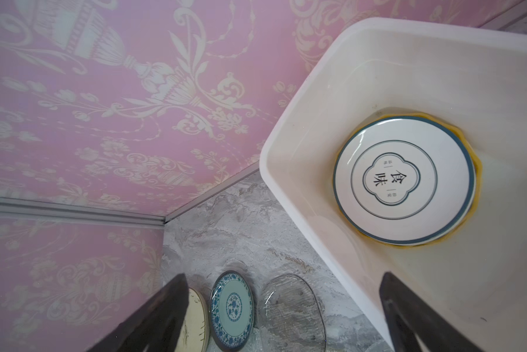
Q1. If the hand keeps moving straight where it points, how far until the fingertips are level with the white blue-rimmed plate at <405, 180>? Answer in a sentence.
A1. In the gripper's forward direction, the gap from the tips to the white blue-rimmed plate at <405, 180> measures 0.193 meters.

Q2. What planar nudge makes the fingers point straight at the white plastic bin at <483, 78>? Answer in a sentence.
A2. To face the white plastic bin at <483, 78> head-on, the hand should translate 0.197 meters right and 0.077 meters up.

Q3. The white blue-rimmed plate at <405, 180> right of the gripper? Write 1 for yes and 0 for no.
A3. 1

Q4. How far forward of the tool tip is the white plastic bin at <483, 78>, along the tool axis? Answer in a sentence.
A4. The fingertips would draw level with the white plastic bin at <483, 78> after a forward move of 0.146 meters.

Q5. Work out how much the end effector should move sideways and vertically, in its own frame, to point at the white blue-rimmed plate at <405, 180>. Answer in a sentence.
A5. To line the gripper up with the white blue-rimmed plate at <405, 180> in its own frame, it should move 0.185 meters right and 0.055 meters down.

